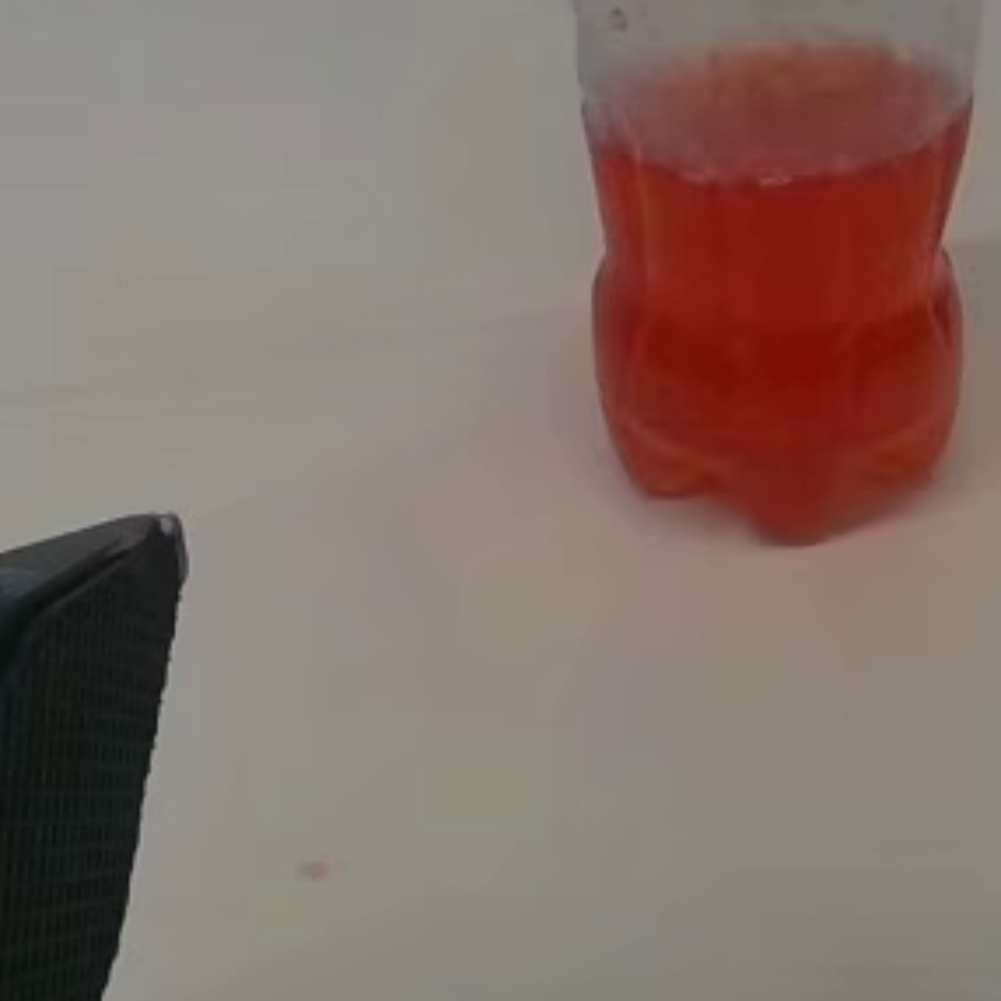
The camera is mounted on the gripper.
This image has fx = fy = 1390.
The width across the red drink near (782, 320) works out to 5.8 cm.
